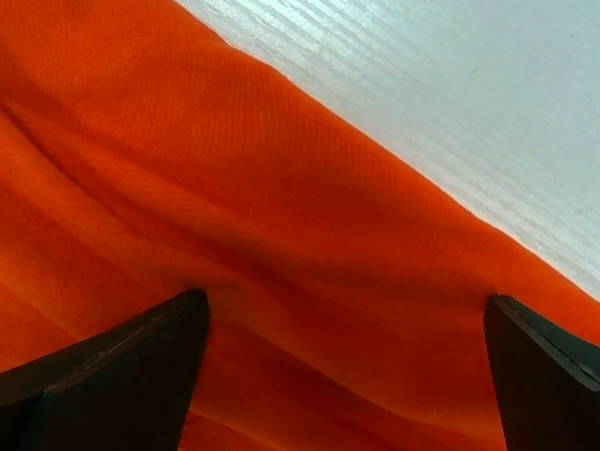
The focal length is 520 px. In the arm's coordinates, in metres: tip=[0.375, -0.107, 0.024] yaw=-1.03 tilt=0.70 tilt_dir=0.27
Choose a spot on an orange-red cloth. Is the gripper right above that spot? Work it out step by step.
Orange-red cloth: pixel (128, 162)
Where the gripper would land: (340, 300)
Error right in the image ≈ -0.055 m
Error up in the image ≈ 0.040 m
Image right, in the arm's axes = (cos(yaw), sin(yaw)) = (cos(-1.03), sin(-1.03)) = (0.515, -0.857)
Image up, in the arm's axes = (-sin(yaw), cos(yaw)) = (0.857, 0.515)
Move = error right × image right + error up × image up = -0.055 × (0.515, -0.857) + 0.040 × (0.857, 0.515) = (0.006, 0.068) m
Target = tip + move = (0.375, -0.107) + (0.006, 0.068) = (0.381, -0.039) m
Distance to move = √(0.006² + 0.068²) = 0.068 m
Lined up (within 0.02 m)? 0.068 ≥ 0.02, so no
